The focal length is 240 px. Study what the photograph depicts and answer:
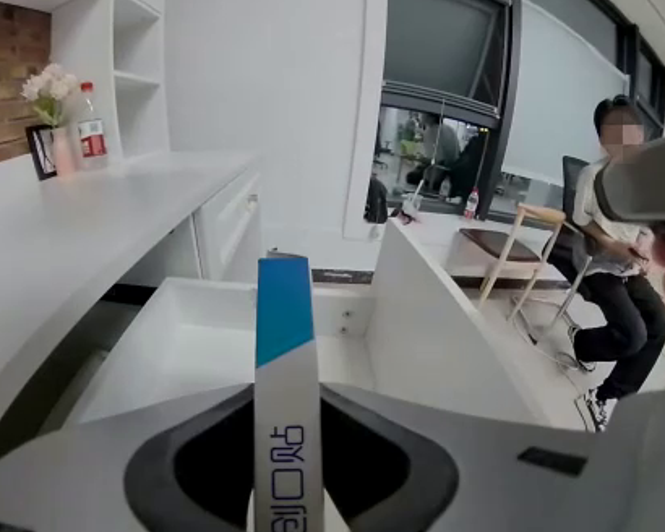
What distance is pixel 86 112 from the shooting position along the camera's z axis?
349 millimetres

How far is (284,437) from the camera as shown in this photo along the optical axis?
0.075 metres

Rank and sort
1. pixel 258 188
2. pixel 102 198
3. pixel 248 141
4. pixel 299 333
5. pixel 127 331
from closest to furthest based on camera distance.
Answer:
1. pixel 299 333
2. pixel 127 331
3. pixel 102 198
4. pixel 258 188
5. pixel 248 141

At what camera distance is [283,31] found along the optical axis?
77.6cm

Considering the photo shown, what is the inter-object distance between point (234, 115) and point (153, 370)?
3.557ft

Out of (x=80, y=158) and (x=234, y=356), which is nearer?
(x=234, y=356)

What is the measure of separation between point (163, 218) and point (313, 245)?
1157 mm

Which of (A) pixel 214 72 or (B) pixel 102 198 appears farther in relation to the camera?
(A) pixel 214 72

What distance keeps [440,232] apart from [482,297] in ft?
1.395

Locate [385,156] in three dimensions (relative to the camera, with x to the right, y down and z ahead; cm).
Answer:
(35.2, -69.3, 149.0)

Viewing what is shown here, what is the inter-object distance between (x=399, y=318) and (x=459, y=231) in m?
1.299

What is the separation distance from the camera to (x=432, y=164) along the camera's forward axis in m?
1.573

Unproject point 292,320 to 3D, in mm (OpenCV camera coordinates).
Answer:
(-15, 22, 94)

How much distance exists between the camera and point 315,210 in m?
1.244

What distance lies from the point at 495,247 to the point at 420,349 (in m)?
1.254

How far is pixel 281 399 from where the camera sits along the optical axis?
0.079 meters

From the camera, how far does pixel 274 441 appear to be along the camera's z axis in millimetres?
74

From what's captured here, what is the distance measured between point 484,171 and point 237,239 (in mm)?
1767

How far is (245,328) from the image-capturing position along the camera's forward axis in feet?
1.133

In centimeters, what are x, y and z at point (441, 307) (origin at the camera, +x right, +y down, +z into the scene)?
(8.6, 3.2, 18.8)

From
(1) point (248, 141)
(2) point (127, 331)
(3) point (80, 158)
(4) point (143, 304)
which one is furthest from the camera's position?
(1) point (248, 141)

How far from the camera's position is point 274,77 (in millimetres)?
875
